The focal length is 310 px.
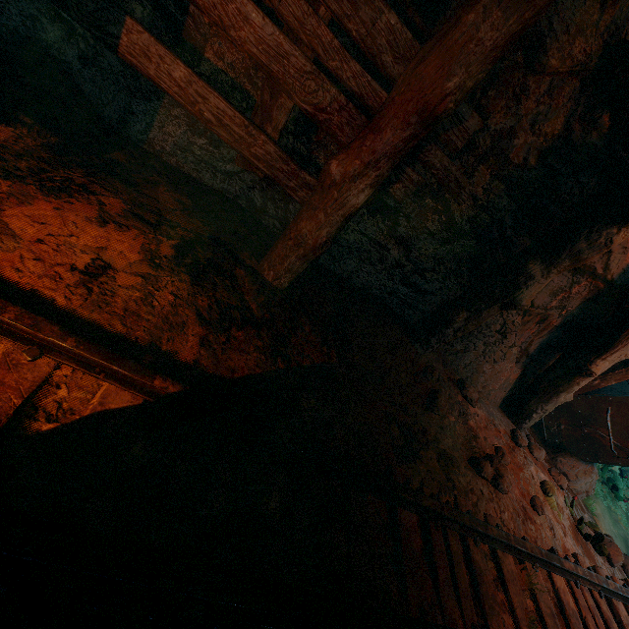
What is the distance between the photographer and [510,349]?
3.78 meters

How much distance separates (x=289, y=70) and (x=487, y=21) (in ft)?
3.77

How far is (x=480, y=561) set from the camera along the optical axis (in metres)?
2.39

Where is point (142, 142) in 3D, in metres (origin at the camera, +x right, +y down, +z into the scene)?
(-1.65, -1.66, 3.03)

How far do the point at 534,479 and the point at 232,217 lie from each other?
4.57 m

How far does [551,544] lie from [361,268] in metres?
3.46

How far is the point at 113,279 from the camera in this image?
1.83 metres

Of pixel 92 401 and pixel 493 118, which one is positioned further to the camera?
pixel 493 118

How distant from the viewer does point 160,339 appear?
182 centimetres

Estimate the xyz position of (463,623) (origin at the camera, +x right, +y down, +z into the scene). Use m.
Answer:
(0.95, 1.96, 2.00)

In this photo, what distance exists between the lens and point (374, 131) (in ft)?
6.70

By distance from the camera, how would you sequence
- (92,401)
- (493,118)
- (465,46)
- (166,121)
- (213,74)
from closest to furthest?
1. (92,401)
2. (465,46)
3. (493,118)
4. (213,74)
5. (166,121)

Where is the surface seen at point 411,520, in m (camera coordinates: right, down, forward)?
(0.68, 1.45, 2.21)

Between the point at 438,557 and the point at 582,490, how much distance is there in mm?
4243

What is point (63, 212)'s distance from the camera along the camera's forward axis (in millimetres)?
1884

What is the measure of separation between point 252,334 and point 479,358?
9.76 feet

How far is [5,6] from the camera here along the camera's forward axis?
254 centimetres

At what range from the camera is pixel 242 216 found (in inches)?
133

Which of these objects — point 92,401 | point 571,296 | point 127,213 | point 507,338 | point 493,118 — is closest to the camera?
point 92,401

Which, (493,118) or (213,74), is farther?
(213,74)

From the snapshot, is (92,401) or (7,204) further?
(7,204)

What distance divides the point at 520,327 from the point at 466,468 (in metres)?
1.73

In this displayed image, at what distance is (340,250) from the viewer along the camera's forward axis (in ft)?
11.5
